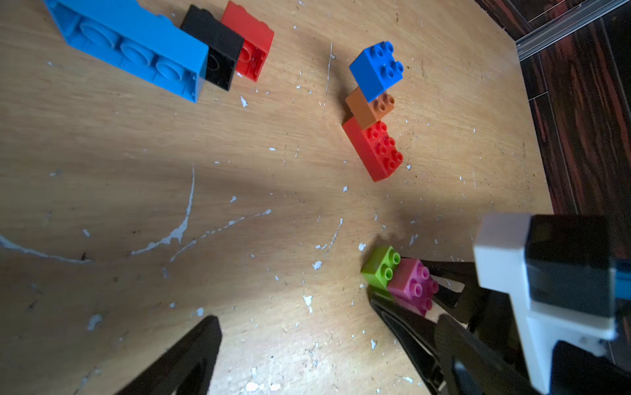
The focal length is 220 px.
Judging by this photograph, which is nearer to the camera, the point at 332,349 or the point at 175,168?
the point at 175,168

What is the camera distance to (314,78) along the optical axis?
0.21 m

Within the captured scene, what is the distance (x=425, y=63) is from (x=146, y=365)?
43.1 centimetres

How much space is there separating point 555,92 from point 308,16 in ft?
2.40

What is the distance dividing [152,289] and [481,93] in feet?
1.88

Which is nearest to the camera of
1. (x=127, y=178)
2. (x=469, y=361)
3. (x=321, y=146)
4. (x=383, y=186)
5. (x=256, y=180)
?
(x=469, y=361)

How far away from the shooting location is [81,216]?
0.11 metres

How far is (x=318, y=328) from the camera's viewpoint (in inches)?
6.79

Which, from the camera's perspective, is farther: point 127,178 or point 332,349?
point 332,349

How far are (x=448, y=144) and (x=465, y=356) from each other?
31.7 cm

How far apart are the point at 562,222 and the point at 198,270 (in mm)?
193

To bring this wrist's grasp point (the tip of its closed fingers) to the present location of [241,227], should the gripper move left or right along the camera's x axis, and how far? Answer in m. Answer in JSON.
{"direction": "left", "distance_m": 0.057}

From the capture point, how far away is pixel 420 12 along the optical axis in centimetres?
35.3

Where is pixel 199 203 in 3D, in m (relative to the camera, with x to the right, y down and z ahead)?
(-0.080, 0.002, 0.143)

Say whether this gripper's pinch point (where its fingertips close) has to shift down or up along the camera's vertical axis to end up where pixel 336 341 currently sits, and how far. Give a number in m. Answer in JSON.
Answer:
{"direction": "down", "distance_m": 0.057}

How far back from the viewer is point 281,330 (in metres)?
0.16

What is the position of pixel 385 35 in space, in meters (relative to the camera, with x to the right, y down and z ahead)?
(0.081, -0.201, 0.288)

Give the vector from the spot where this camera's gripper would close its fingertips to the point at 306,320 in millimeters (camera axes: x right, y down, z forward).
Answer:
(-13, 35, 73)

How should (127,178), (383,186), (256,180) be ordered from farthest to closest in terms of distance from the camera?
(383,186), (256,180), (127,178)

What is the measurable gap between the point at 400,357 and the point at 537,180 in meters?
0.58

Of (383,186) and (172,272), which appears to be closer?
(172,272)

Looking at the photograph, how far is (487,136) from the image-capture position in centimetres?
41.4

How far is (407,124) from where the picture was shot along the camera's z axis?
0.926 ft

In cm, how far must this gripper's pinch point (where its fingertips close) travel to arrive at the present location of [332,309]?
9.3

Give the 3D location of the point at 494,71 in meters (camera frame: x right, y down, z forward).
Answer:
(0.391, -0.275, 0.503)

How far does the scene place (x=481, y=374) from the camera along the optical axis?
0.07 meters

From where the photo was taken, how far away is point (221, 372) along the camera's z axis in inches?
5.28
